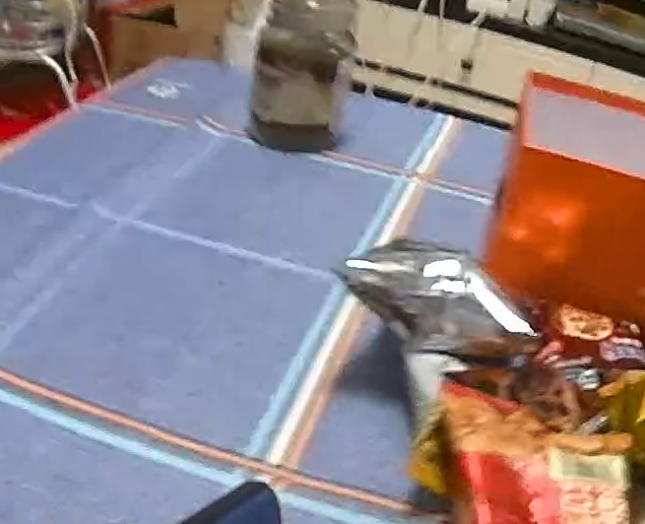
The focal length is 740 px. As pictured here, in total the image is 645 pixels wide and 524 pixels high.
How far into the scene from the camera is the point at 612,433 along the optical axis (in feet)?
0.908

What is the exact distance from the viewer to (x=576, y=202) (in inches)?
14.59

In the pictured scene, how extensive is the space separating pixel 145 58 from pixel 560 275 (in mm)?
1398

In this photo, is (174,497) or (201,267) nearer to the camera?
(174,497)

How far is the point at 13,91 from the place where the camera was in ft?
5.048

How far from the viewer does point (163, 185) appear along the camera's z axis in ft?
1.677

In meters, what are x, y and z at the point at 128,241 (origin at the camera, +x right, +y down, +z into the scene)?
(-0.121, -0.013, 0.444)

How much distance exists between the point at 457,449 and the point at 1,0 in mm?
1451

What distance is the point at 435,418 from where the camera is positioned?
286 mm

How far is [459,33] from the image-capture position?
1628 mm

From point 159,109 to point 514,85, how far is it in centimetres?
119.3

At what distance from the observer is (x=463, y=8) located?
1.643m

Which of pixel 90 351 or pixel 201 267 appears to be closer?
pixel 90 351

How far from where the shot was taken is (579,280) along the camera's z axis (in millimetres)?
388

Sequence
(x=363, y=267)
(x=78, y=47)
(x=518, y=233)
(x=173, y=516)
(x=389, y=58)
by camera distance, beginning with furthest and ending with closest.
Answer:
(x=389, y=58), (x=78, y=47), (x=518, y=233), (x=363, y=267), (x=173, y=516)

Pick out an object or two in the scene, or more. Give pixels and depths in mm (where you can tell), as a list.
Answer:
- blue checked tablecloth (40, 289): 394 mm
- glass jar (298, 62)
- silver packet (439, 289): 318 mm

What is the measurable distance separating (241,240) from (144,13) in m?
1.331

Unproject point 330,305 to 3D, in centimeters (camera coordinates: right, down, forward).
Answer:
(0.4, 2.4, 41.0)
